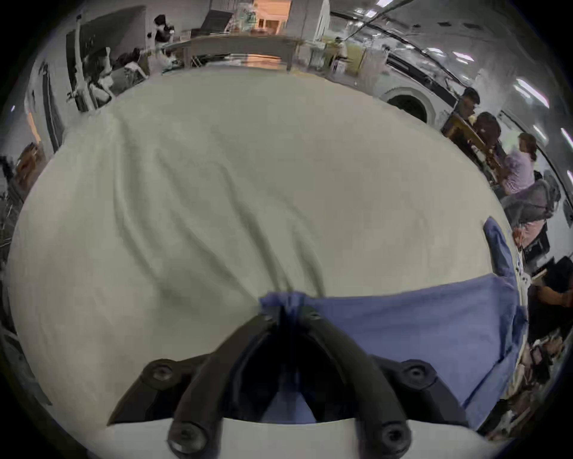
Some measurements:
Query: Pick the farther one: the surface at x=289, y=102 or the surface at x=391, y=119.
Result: surface at x=391, y=119
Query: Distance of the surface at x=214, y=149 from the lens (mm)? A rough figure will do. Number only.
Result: 153
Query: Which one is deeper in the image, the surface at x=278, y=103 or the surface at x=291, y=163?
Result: surface at x=278, y=103
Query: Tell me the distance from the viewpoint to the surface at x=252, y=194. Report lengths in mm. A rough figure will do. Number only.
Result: 128
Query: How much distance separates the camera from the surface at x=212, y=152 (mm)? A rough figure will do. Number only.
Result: 150
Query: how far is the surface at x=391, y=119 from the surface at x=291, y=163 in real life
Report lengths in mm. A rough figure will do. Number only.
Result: 441
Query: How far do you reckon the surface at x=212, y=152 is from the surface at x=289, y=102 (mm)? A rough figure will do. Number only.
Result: 203
